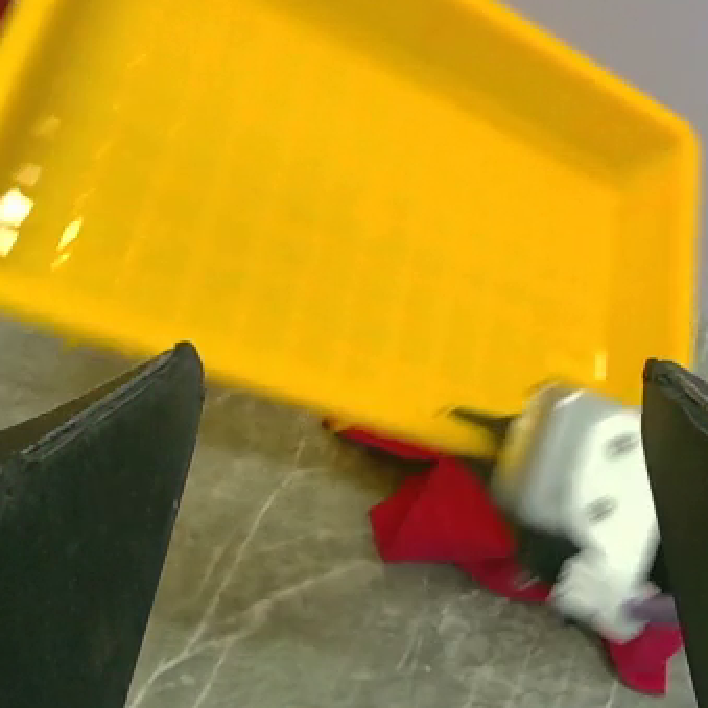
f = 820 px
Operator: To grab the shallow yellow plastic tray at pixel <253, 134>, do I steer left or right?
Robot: left
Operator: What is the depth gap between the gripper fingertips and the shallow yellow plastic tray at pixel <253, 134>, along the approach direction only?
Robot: That'd be 230 mm.
